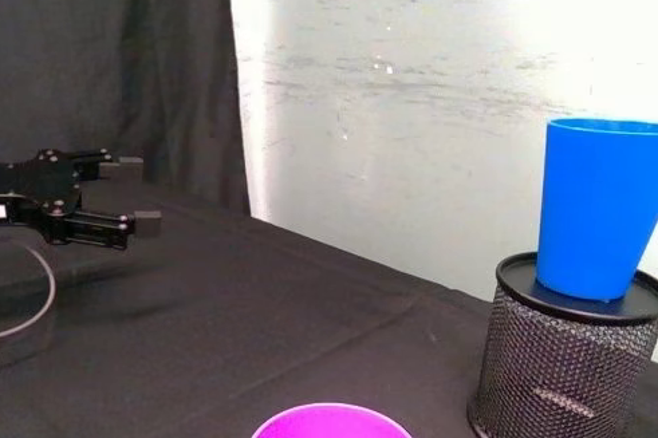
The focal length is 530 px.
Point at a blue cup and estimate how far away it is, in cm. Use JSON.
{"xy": [610, 170], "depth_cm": 22.9}
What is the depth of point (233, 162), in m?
1.030
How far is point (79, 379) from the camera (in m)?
0.356
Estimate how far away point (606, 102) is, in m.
0.618
